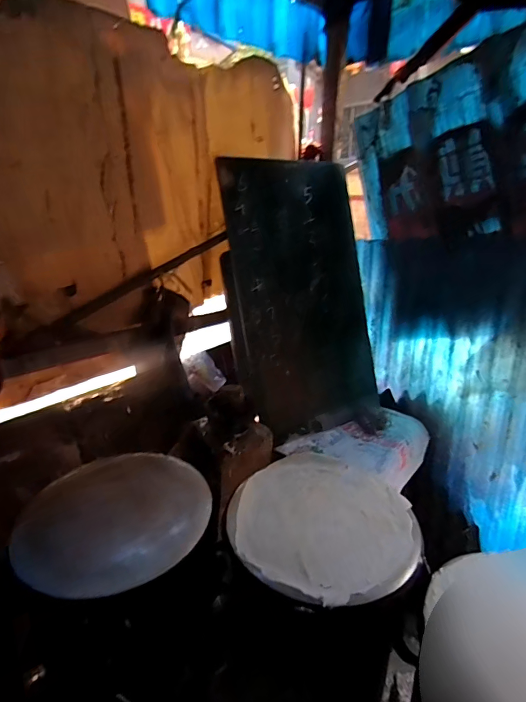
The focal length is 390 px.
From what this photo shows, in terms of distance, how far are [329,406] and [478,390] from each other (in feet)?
1.565

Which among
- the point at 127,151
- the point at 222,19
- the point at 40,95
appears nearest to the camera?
the point at 40,95

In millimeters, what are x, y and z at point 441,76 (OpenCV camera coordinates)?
(516, -793, 1142)

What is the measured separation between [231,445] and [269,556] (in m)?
0.415

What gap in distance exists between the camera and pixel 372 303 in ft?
4.806

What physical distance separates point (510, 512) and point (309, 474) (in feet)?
2.751

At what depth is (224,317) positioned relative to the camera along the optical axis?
135.4 centimetres

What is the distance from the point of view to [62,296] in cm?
100.4

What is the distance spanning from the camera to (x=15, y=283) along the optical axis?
892 millimetres

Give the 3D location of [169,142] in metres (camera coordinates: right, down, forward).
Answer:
(-0.257, -0.570, 1.081)

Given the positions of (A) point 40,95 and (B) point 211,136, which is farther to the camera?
(B) point 211,136

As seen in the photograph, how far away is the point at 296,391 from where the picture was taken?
1.328 metres

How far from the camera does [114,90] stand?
0.932 meters

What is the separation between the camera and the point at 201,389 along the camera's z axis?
4.408 ft

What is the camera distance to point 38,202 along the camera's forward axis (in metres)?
0.861

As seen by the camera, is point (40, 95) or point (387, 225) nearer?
point (40, 95)

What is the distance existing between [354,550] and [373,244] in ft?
3.405

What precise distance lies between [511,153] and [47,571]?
144.4 cm

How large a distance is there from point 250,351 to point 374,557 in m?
0.694

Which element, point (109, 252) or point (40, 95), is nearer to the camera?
point (40, 95)

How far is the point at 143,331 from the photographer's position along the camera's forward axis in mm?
1168

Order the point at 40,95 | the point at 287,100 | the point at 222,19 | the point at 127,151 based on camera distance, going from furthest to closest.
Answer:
the point at 287,100
the point at 222,19
the point at 127,151
the point at 40,95

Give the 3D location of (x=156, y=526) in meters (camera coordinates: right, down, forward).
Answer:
(-0.206, 0.340, 0.766)
